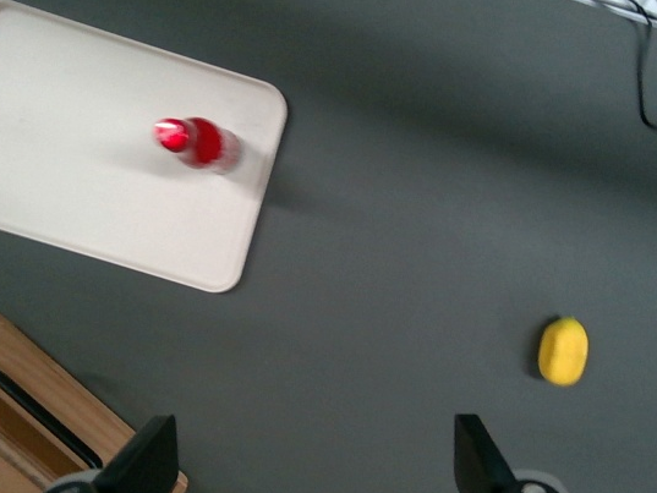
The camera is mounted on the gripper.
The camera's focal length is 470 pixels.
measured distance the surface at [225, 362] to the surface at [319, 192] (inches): 10.0
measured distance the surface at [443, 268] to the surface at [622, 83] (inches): 12.6
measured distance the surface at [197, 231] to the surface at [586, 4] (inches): 22.0
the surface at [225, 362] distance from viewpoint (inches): 24.4
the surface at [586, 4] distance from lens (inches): 22.7
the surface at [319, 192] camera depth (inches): 23.5
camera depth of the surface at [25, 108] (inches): 23.1
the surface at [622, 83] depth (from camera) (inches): 23.0
